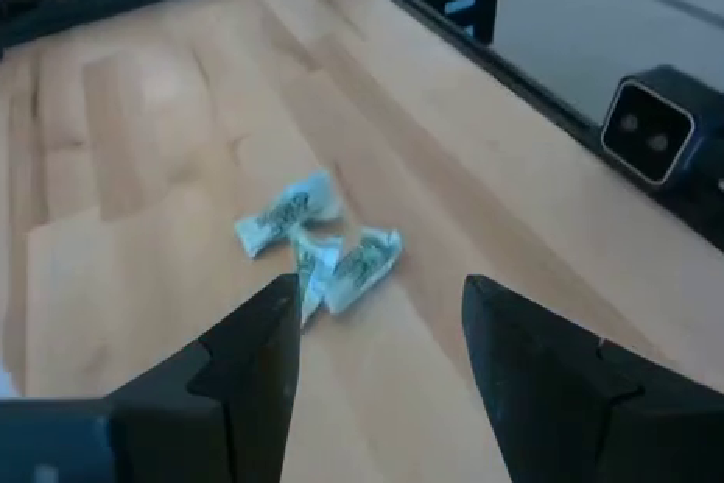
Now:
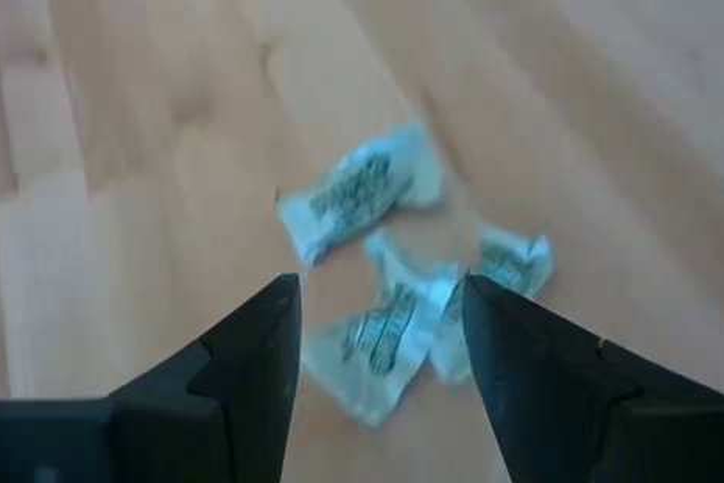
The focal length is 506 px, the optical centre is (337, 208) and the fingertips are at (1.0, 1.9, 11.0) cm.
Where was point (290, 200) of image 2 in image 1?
[242, 219]
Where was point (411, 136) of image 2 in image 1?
[321, 178]
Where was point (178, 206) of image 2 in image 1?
[165, 229]
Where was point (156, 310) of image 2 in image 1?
[144, 292]
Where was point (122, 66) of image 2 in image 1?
[135, 151]
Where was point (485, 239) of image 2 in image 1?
[363, 234]
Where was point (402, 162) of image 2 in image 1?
[316, 196]
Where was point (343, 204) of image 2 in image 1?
[276, 220]
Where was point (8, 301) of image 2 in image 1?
[32, 289]
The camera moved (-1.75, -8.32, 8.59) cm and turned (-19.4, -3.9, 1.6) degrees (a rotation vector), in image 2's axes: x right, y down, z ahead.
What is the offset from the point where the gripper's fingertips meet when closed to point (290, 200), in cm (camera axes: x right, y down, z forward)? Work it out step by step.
In image 1: (242, 219)
Lens distortion: small
With the camera's turn undone = (242, 219) rotated by (19.4, 3.9, -1.6) degrees = (272, 45)
Shift in y = 45 − 200 = -155 px
Pixels from centre = 45 − 208 = -163 px
Depth = (focal length × move down − pixels from centre × move ahead) ÷ shift = (506 × (-8.32) − (-163) × 8.59) ÷ (-155) = (-4209.92 − (-1400.17)) ÷ (-155) = -2809.75 ÷ (-155) = 18.1 cm
Right of the camera = (x − centre x) × depth ÷ focal length = (290 − 337) × 18.1 ÷ 506 = -1.7 cm
Down from the camera = (y − centre y) × depth ÷ focal length = (200 − 208) × 18.1 ÷ 506 = -0.3 cm
Offset = (right, down, depth) − fingertips = (-1.7, -0.3, 18.1) − (1.0, 1.9, 11.0) = (-2.7, -2.2, 7.1) cm
Between the fingers? no
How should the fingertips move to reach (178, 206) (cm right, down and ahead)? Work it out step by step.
In image 1: (165, 229)
Lens distortion: small
With the camera's turn undone = (165, 229) rotated by (19.4, 3.9, -1.6) degrees = (195, 59)
Shift in y = 59 − 206 = -147 px
Pixels from centre = 59 − 208 = -149 px
Depth = (focal length × move down − pixels from centre × move ahead) ÷ shift = (506 × (-8.32) − (-149) × 8.59) ÷ (-147) = (-4209.92 − (-1279.91)) ÷ (-147) = -2930.01 ÷ (-147) = 19.9 cm
Right of the camera = (x − centre x) × depth ÷ focal length = (178 − 337) × 19.9 ÷ 506 = -6.3 cm
Down from the camera = (y − centre y) × depth ÷ focal length = (206 − 208) × 19.9 ÷ 506 = -0.1 cm
Offset = (right, down, depth) − fingertips = (-6.3, -0.1, 19.9) − (1.0, 1.9, 11.0) = (-7.3, -2.0, 8.9) cm
Between the fingers? no
